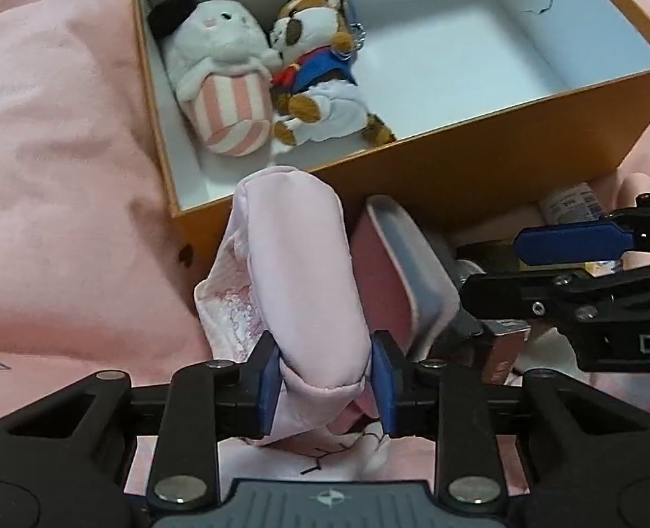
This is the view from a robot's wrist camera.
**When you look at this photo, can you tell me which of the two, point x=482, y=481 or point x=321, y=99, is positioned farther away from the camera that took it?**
point x=321, y=99

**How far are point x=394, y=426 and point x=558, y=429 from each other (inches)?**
approximately 1.5 inches

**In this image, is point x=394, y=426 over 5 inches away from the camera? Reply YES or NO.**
NO

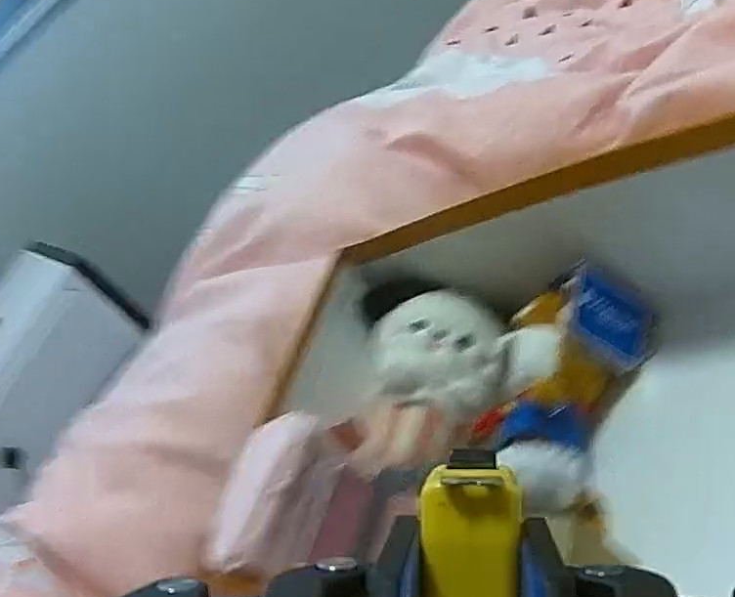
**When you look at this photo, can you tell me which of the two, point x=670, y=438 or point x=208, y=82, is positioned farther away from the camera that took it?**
point x=208, y=82

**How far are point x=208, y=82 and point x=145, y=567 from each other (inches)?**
approximately 51.2 inches

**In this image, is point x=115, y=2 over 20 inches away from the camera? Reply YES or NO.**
YES

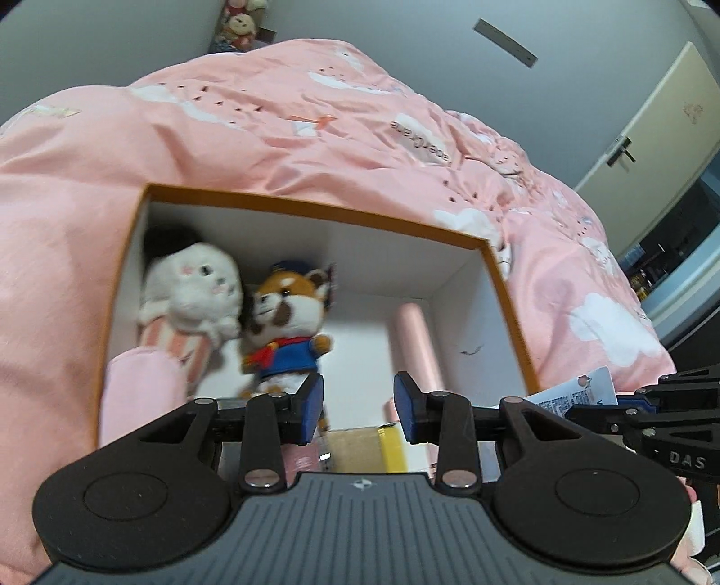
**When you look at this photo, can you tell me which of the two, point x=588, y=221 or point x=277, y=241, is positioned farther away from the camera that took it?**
point x=588, y=221

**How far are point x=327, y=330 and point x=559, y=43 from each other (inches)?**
approximately 85.7 inches

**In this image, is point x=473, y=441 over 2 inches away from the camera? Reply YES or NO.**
YES

